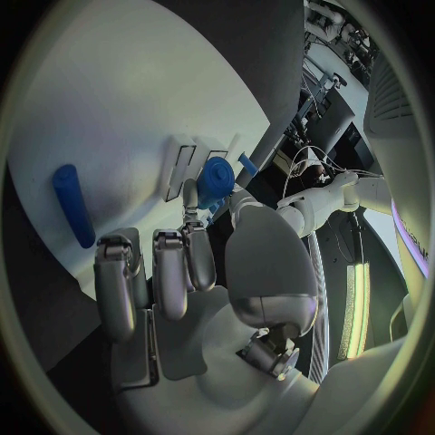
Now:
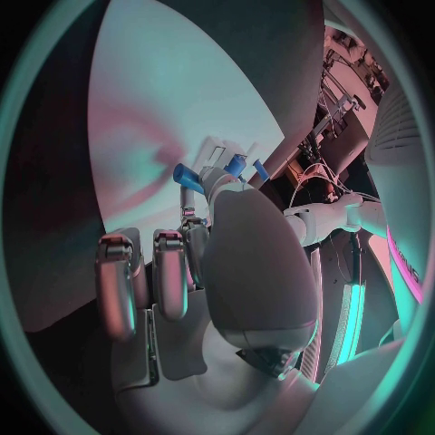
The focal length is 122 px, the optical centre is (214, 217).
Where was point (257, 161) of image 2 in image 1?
[243, 155]
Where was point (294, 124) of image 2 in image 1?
[280, 108]
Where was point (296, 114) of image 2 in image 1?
[281, 96]
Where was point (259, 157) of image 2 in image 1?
[244, 150]
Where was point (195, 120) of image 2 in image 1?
[145, 116]
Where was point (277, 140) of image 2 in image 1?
[263, 128]
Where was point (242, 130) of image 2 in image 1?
[218, 120]
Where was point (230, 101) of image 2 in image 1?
[194, 81]
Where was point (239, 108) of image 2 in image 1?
[209, 90]
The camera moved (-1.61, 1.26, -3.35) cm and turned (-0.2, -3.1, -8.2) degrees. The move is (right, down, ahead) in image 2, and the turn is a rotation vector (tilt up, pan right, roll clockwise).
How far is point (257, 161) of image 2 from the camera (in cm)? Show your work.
Match in image 1: (243, 155)
Lens distortion: too large to triangulate
Estimated depth ≈ 25.2 cm
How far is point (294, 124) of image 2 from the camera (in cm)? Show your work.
Match in image 1: (280, 108)
Lens distortion: too large to triangulate
Estimated depth ≈ 26.6 cm
